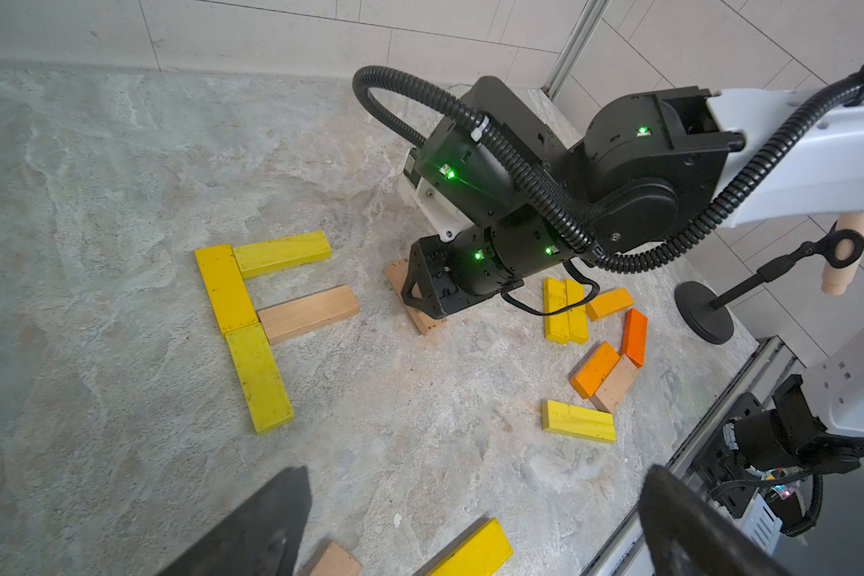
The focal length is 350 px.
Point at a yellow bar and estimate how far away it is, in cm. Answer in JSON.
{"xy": [216, 263], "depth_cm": 32.1}
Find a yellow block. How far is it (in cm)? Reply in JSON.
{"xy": [279, 254], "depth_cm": 35.0}
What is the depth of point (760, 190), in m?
0.196
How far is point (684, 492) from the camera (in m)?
0.079
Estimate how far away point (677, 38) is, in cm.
68.0
